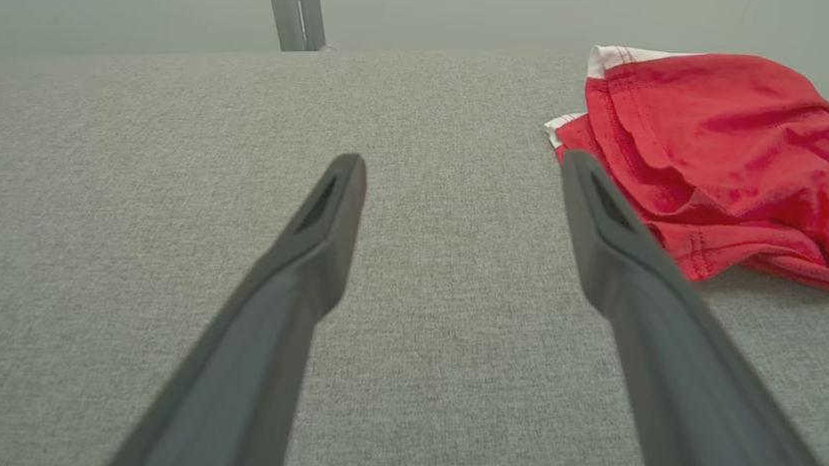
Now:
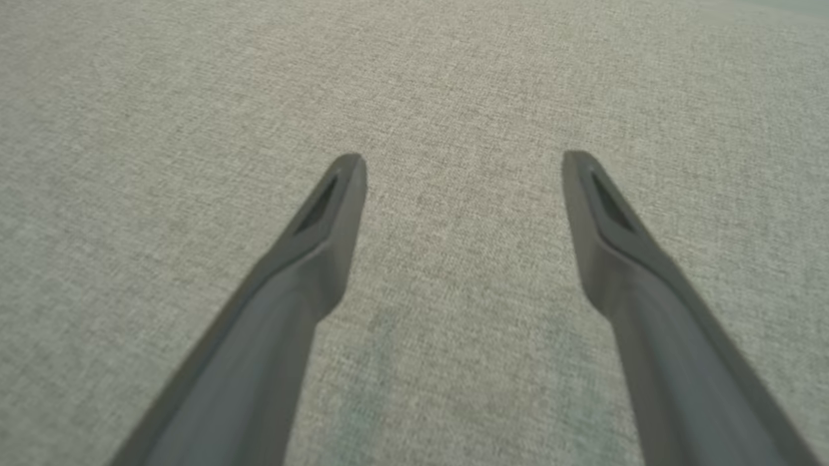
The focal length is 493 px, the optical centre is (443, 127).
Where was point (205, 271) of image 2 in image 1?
[84, 261]
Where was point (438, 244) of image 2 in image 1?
[226, 212]
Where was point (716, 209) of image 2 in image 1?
[382, 159]
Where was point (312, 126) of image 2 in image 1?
[136, 176]
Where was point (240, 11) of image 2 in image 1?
[62, 121]
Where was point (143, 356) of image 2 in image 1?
[56, 307]
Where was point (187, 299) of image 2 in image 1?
[76, 276]
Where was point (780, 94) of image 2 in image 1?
[428, 97]
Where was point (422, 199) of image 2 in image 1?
[214, 195]
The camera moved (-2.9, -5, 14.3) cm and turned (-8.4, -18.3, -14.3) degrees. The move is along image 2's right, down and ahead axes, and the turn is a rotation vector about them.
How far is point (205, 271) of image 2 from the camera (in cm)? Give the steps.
Same point in image 1: (84, 261)
Lens distortion: small
Corrected for the turn = (84, 261) rotated by (8.4, 18.3, 14.3) degrees = (278, 113)
Disparity in y = 113 - 271 = -158 px
Pixels from centre = 113 - 127 = -14 px
Depth = (focal length · move down - pixels from centre · move ahead) / disparity = (493 · (-5) - (-14) · 14.3) / (-158) = (-2465 - (-200.2)) / (-158) = -2264.8 / (-158) = 14.3 cm
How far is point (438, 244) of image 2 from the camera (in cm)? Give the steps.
Same point in image 1: (226, 212)
Lens distortion: small
Corrected for the turn = (226, 212) rotated by (8.4, 18.3, 14.3) degrees = (392, 103)
Disparity in y = 103 - 244 = -141 px
Pixels from centre = 103 - 127 = -24 px
Depth = (focal length · move down - pixels from centre · move ahead) / disparity = (493 · (-5) - (-24) · 14.3) / (-141) = (-2465 - (-343.2)) / (-141) = -2121.8 / (-141) = 15.0 cm
